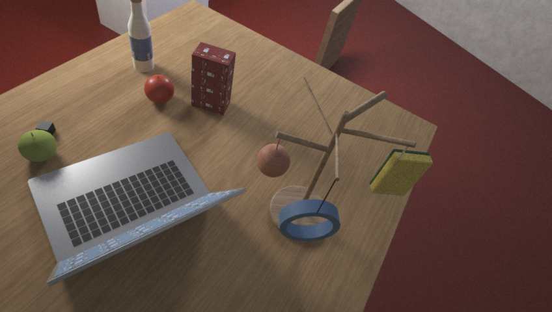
Question: Between the block located at x=46, y=127 and the laptop located at x=118, y=201, what's the distance?
a: 27.7 cm b: 15.7 cm c: 8.9 cm
Answer: a: 27.7 cm

Question: From the viewpoint of this shot, is the laptop located at x=118, y=201 under 150 cm away?
a: Yes b: No
Answer: a: Yes

Question: Estimate the camera's range to the box located at x=211, y=78.
a: 92.6 cm b: 65.9 cm
Answer: a: 92.6 cm

Question: Give me the range from the camera to the block located at x=46, y=127.
a: 26.7 cm b: 84.5 cm c: 150.3 cm d: 47.5 cm
Answer: b: 84.5 cm

Question: closest to cam between the spot at x=127, y=166 and the spot at x=446, y=137?
a: the spot at x=127, y=166 b: the spot at x=446, y=137
Answer: a: the spot at x=127, y=166

Question: Identify whichever of the spot at x=30, y=217 and the spot at x=151, y=140 lies farther from the camera.
a: the spot at x=30, y=217 b: the spot at x=151, y=140
Answer: b: the spot at x=151, y=140

